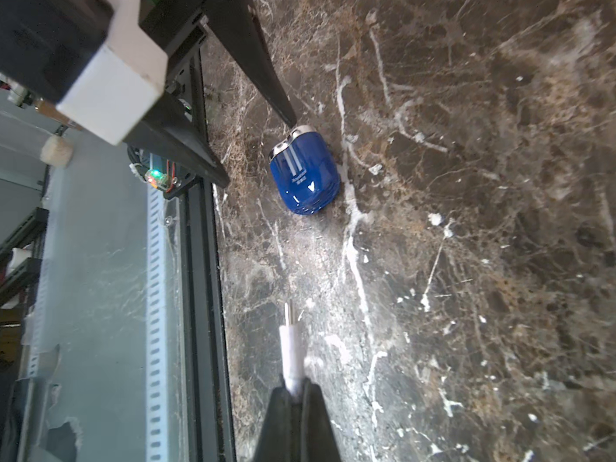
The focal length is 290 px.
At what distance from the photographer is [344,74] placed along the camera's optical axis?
29.2 cm

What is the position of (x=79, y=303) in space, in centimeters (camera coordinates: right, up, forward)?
(-37.9, -11.3, 46.7)

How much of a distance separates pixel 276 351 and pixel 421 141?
0.668ft

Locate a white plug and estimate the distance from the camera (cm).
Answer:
[291, 342], 9.1 cm

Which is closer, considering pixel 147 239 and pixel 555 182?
pixel 555 182

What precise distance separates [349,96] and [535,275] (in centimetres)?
20.1

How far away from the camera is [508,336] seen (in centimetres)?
17.9

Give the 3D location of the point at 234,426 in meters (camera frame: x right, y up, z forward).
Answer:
(-0.067, -0.166, 0.262)

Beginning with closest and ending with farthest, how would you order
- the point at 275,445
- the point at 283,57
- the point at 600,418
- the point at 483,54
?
1. the point at 275,445
2. the point at 600,418
3. the point at 483,54
4. the point at 283,57

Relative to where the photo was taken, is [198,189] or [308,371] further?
[198,189]

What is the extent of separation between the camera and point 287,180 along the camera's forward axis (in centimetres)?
25.7

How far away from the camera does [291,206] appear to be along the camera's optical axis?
0.846 ft

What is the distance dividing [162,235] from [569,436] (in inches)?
16.26

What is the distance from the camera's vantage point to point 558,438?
15.8cm

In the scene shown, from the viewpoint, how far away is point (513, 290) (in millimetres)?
183

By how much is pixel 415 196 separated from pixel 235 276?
18.9cm

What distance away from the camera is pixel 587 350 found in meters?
0.161

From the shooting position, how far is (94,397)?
38.4 centimetres
